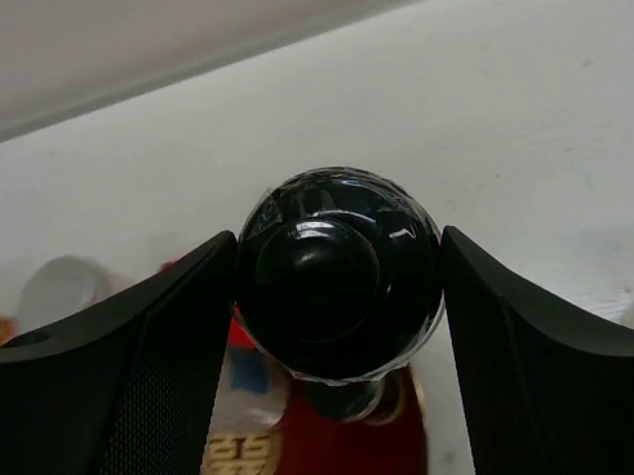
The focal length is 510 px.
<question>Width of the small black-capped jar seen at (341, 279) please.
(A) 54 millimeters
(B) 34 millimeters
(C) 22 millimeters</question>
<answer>(A)</answer>
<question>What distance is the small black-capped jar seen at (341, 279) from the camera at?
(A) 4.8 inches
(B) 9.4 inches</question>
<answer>(A)</answer>
